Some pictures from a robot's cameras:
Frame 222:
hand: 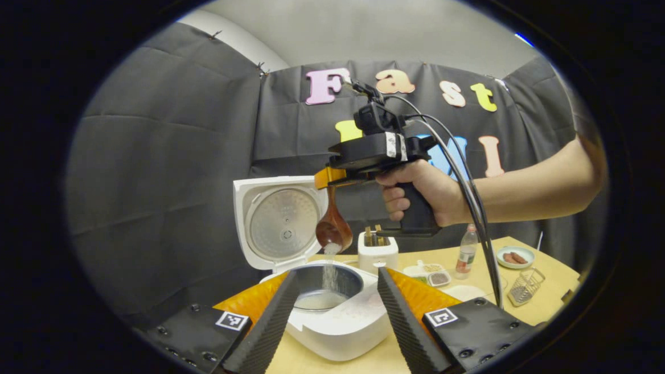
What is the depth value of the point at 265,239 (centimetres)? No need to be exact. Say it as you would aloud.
Forty-one centimetres
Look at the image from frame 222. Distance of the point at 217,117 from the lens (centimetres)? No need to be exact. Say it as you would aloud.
Seventy-six centimetres
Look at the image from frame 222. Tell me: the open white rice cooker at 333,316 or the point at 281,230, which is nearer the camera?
The open white rice cooker at 333,316
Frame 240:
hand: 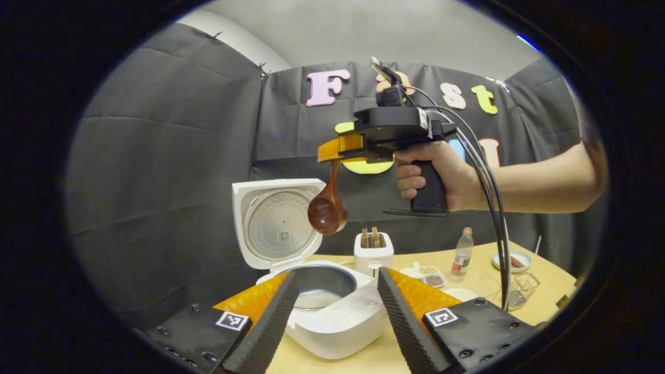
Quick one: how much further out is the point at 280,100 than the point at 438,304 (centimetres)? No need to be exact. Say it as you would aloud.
Ninety-seven centimetres
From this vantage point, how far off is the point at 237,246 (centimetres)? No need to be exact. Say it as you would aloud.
Eighty-six centimetres
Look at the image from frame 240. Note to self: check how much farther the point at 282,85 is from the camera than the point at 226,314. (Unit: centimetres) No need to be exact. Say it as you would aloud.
Ninety-nine centimetres
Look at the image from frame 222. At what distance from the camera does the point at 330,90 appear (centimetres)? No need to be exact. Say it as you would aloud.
One hundred centimetres
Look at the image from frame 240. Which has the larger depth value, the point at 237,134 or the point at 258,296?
The point at 237,134
